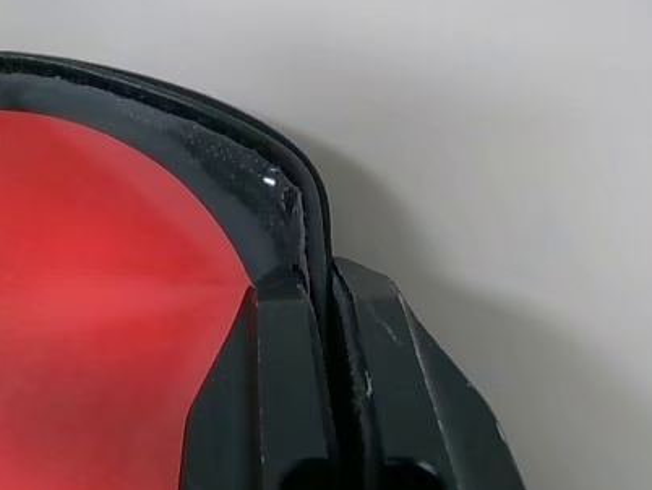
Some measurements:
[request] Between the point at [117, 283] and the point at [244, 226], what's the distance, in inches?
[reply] My estimate is 0.9 inches.
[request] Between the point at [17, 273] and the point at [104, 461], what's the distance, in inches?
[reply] My estimate is 1.5 inches.
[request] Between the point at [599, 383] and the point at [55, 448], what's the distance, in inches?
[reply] My estimate is 3.4 inches.
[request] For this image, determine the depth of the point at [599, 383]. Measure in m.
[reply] 0.111 metres or so.
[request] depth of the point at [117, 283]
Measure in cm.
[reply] Roughly 10.5 centimetres from the viewpoint.
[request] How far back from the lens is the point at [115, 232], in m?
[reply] I'd say 0.109 metres.
